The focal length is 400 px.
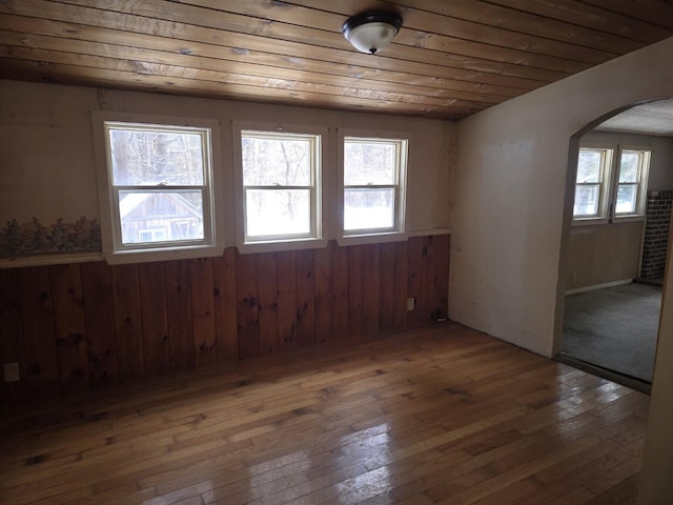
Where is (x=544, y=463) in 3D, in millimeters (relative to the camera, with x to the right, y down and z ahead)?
(1130, 1148, 2172)

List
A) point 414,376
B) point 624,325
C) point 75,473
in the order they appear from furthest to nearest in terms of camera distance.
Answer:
point 624,325
point 414,376
point 75,473

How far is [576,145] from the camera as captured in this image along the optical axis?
328 centimetres

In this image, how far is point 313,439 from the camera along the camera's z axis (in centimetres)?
240

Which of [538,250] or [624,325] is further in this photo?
[624,325]

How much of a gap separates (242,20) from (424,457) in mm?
2548

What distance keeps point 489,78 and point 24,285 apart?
3726mm

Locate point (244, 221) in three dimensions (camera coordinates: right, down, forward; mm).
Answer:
(-785, -265, 3404)

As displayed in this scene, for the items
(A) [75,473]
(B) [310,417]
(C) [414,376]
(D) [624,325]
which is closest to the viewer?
(A) [75,473]

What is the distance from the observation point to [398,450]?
2.28 metres

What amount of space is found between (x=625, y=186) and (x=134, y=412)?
7.01 metres

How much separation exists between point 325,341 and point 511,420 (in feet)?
6.03

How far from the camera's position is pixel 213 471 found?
6.97 ft

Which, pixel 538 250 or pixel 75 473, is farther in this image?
pixel 538 250

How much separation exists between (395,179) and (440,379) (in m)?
2.01

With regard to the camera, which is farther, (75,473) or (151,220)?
(151,220)

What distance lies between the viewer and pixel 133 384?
122 inches

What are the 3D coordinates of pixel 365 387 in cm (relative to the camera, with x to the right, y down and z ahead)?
(22, 102, 302)

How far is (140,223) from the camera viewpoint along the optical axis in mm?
3064

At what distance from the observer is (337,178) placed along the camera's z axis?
12.2ft

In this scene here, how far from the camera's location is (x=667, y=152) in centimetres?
630

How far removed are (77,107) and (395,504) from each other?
313 centimetres

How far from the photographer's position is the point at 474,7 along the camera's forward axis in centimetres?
215
